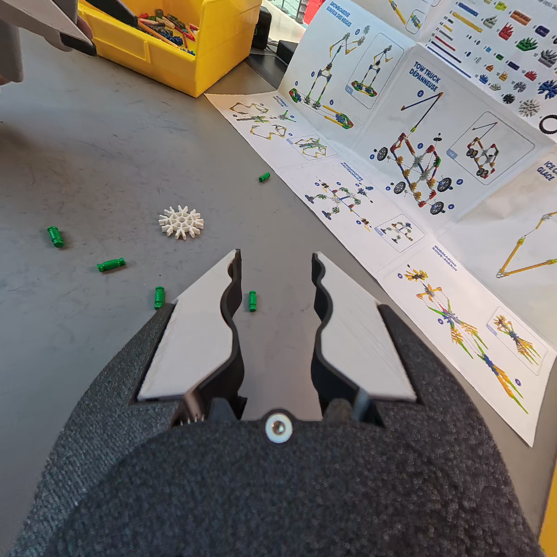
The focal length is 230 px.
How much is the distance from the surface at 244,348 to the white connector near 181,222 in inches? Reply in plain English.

The distance from the surface at 244,348 to the white connector near 181,222 is 5.2 in.

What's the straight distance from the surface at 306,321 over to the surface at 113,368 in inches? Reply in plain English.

Taking depth into account, the surface at 306,321 and the surface at 113,368 are 6.0 in apart.

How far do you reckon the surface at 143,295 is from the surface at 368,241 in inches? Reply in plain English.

The Euclidean distance from the surface at 143,295 to the surface at 368,241 measures 9.7 in.

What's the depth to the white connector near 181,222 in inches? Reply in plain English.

Relative to the camera, the white connector near 181,222 sits at a depth of 8.6 in.

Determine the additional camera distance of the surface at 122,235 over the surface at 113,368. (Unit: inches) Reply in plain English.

Compared with the surface at 113,368, the surface at 122,235 is farther from the lens by 5.0 in.

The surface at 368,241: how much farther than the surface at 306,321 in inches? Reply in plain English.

Along the optical axis, the surface at 368,241 is offset behind the surface at 306,321 by 3.3 in.

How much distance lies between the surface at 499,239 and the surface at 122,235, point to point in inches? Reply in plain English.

As the crow flies, the surface at 499,239 to the surface at 122,235 is 16.6 in.

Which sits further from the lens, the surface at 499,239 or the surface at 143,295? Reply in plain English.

Seen from the camera, of the surface at 143,295 and the surface at 499,239 the further one is the surface at 499,239.

